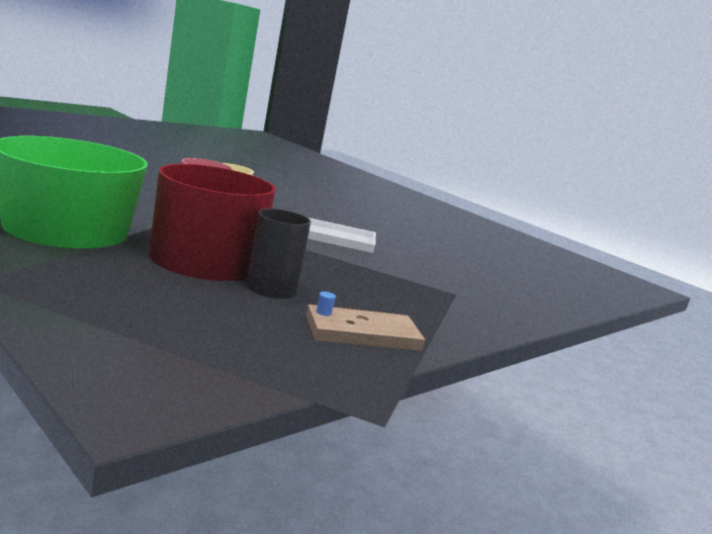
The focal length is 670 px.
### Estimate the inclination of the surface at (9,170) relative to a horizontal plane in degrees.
82

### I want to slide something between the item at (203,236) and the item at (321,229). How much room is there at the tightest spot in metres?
0.163

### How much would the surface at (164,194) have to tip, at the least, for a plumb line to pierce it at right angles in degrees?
90

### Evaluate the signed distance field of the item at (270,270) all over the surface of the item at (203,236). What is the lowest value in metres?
0.006

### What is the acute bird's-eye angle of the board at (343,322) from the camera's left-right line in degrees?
13

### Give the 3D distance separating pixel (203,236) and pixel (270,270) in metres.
0.096

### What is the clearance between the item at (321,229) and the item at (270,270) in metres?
0.239

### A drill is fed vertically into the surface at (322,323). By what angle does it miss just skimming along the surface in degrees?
89

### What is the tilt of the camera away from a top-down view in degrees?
73

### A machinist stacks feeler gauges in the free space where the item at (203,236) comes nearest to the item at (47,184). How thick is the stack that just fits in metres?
0.026

